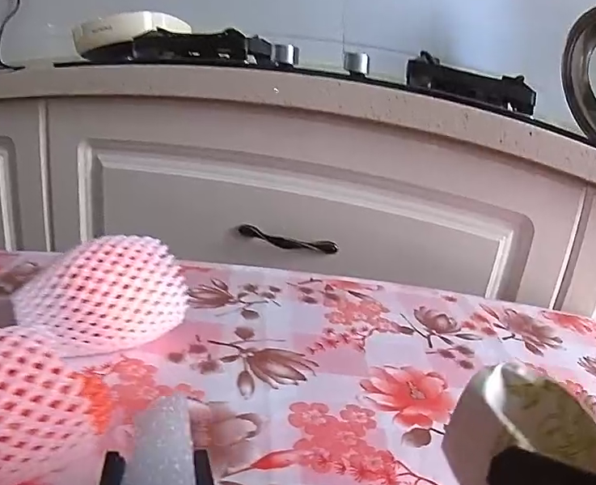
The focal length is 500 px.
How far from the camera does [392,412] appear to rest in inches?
12.54

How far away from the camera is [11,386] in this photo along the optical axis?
19.0cm

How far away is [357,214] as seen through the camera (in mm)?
618

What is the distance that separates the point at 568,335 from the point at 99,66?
0.651 m

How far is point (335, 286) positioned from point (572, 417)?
0.370 m

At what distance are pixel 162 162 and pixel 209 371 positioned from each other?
393mm

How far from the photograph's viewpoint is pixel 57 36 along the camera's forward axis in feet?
3.882

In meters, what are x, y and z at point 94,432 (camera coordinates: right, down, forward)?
(-0.098, 0.092, 0.216)

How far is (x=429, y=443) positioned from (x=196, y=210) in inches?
17.97

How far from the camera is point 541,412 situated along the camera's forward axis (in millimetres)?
148

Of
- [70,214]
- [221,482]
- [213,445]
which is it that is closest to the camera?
[221,482]

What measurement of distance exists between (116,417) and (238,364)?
0.331 ft

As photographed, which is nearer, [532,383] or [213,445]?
[532,383]

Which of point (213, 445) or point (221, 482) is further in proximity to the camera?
point (213, 445)

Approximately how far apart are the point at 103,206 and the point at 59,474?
52.6 cm

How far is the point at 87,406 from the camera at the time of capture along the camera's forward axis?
213 mm

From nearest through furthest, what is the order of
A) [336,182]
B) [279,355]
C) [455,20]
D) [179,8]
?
[279,355] → [336,182] → [455,20] → [179,8]

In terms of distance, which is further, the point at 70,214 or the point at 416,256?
the point at 70,214

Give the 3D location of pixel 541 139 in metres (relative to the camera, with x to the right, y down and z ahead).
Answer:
(0.283, -0.127, 0.517)

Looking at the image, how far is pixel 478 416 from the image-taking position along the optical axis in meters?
0.151

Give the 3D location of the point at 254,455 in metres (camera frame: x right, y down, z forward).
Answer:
(-0.021, 0.116, 0.258)

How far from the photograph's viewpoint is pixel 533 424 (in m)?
0.148

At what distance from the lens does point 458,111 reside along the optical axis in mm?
529
